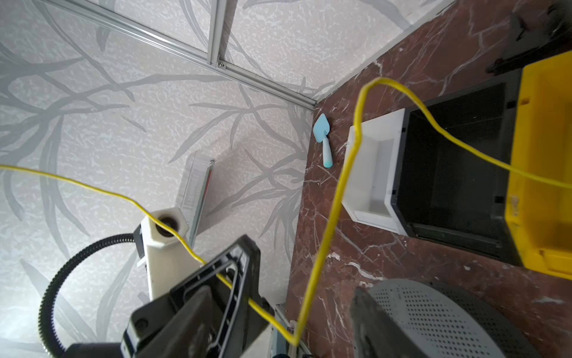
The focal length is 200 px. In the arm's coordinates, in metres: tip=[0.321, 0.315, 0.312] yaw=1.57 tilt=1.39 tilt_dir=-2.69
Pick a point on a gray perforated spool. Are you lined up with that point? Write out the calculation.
Gray perforated spool: at (436, 323)
Where the gripper would land if lowered straight down: (568, 313)
Offset right in the picture ≈ -0.084 m
Offset up in the picture ≈ -0.005 m
Picture right, in the arm's axes = (cos(yaw), sin(yaw)) = (cos(1.57), sin(1.57)) = (0.001, 1.000)
Picture up, in the arm's axes = (-sin(yaw), cos(yaw)) = (-1.000, 0.001)
Move = offset right × picture right + offset up × picture up = -0.084 × (0.001, 1.000) + (-0.005) × (-1.000, 0.001) = (0.005, -0.084) m
Goal = tip + move = (0.321, 0.315) + (0.005, -0.084) = (0.326, 0.231) m
Length of the move = √(0.005² + (-0.084)²) = 0.084 m
Lined up (within 0.02 m)? 0.084 ≥ 0.02, so no
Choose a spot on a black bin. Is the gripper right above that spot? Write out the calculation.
Black bin: at (450, 188)
Where the gripper would land if lowered straight down: (568, 313)
Offset right in the picture ≈ -0.030 m
Offset up in the picture ≈ 0.150 m
Picture right, in the arm's axes = (cos(yaw), sin(yaw)) = (cos(1.57), sin(1.57)) = (0.001, 1.000)
Picture up, in the arm's axes = (-sin(yaw), cos(yaw)) = (-1.000, 0.001)
Move = offset right × picture right + offset up × picture up = -0.030 × (0.001, 1.000) + 0.150 × (-1.000, 0.001) = (-0.150, -0.030) m
Goal = tip + move = (0.321, 0.315) + (-0.150, -0.030) = (0.171, 0.285) m
Length of the move = √((-0.150)² + (-0.030)²) = 0.153 m
Lined up (within 0.02 m)? 0.153 ≥ 0.02, so no
